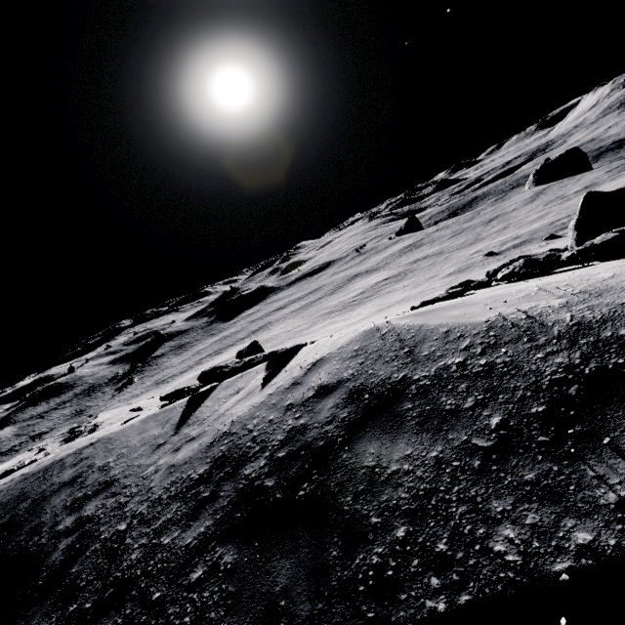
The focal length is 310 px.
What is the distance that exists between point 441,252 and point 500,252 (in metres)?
18.7

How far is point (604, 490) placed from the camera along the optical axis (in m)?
2.13

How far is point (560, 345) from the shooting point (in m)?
3.29

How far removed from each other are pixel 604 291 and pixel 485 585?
3.67 metres

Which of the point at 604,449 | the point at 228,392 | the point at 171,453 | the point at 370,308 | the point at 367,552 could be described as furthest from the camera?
the point at 370,308

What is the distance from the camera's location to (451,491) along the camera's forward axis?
2.67m

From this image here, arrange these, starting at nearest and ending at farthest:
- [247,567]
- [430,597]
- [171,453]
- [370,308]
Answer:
[430,597]
[247,567]
[171,453]
[370,308]

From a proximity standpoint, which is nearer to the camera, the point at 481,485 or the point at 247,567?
the point at 481,485

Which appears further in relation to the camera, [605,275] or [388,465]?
[605,275]

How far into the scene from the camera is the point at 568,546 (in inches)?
78.7

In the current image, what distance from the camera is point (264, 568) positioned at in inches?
120

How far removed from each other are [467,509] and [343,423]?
6.08 ft

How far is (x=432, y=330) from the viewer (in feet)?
15.7

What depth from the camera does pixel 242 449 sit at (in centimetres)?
499

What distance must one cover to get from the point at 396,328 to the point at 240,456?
10.8ft

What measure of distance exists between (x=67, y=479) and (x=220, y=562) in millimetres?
8205

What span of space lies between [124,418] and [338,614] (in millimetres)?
31062

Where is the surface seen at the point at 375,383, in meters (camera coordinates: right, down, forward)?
(0.90, 1.01, 4.48)

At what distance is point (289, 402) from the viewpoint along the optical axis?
536 centimetres

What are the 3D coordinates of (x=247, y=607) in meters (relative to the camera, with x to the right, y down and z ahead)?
(-0.58, 2.66, 2.81)

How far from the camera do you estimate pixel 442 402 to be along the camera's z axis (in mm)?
3514

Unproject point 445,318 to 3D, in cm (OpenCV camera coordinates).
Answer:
(209, 10, 490)

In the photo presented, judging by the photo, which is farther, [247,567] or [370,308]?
[370,308]
